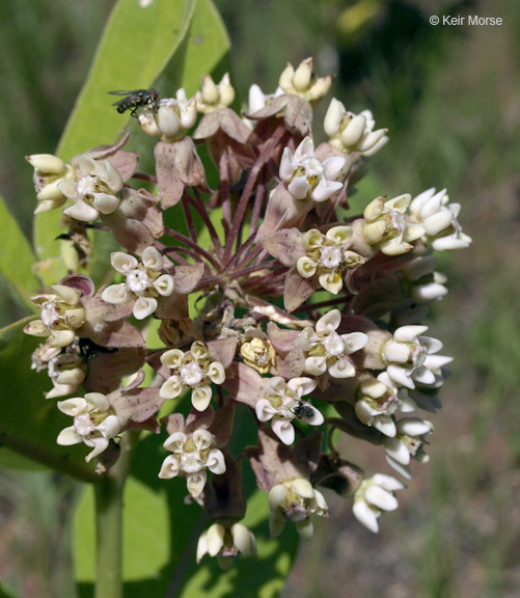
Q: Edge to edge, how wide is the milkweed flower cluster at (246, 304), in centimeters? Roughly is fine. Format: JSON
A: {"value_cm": 6}
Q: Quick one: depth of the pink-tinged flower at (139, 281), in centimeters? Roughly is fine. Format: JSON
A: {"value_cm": 13}
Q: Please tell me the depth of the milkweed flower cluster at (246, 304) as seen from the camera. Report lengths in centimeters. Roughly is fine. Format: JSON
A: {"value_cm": 14}
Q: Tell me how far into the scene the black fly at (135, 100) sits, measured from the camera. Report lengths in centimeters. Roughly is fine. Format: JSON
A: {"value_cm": 15}
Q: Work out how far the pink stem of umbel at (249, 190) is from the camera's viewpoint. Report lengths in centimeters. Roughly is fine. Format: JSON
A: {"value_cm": 15}
